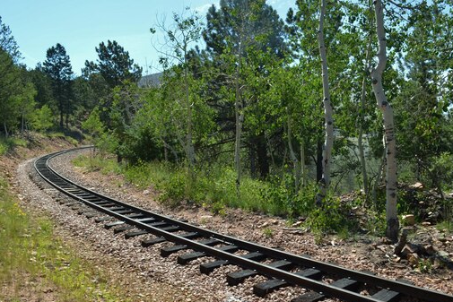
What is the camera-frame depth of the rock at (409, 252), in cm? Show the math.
Opposite edges: (400, 255), (417, 255)
Real span across the view ~ 29.6 cm
Span in the image = 417 - 400 = 17 px
Focal length ~ 390 px
Depth = focal length * real span / span in the image = 390 * 29.6 / 17 = 679.1 cm
